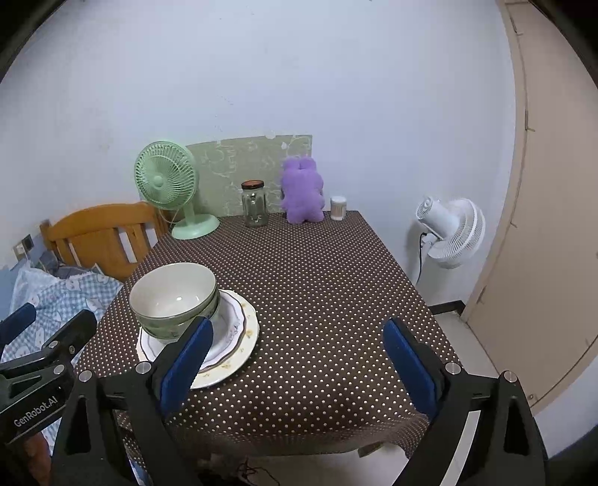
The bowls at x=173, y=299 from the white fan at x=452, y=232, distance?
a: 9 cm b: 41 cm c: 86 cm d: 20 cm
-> c
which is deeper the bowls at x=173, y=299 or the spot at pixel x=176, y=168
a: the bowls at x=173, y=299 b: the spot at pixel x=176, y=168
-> b
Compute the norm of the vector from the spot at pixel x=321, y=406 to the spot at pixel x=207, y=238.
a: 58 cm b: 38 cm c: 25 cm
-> a
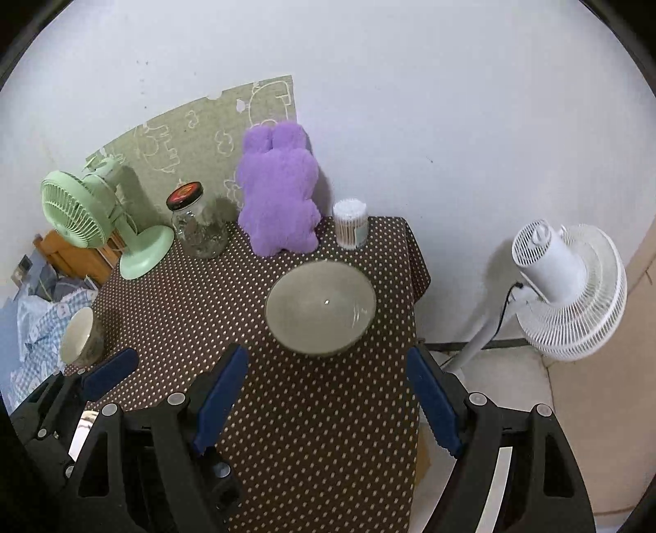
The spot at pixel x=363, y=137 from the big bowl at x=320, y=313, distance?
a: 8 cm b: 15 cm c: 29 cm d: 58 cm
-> c
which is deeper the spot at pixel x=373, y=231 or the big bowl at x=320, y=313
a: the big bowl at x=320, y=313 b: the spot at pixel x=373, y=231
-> b
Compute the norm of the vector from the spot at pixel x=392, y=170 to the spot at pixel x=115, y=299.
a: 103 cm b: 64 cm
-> b
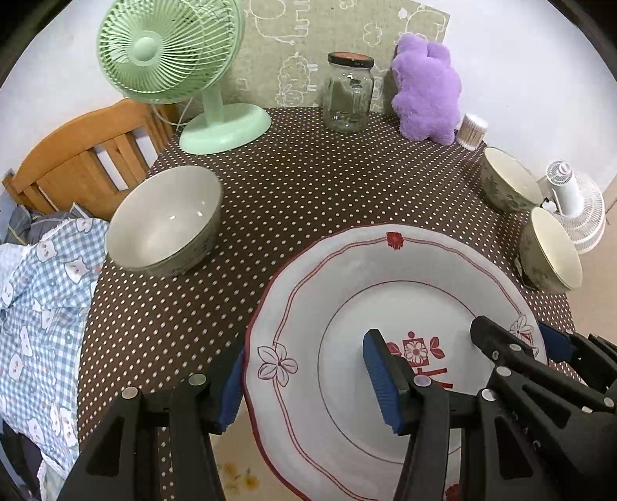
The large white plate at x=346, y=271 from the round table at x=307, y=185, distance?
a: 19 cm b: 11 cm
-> a
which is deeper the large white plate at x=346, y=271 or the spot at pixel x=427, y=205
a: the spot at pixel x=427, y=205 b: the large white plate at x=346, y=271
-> a
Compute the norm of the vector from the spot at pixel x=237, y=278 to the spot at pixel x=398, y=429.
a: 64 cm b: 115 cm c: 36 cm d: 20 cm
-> d
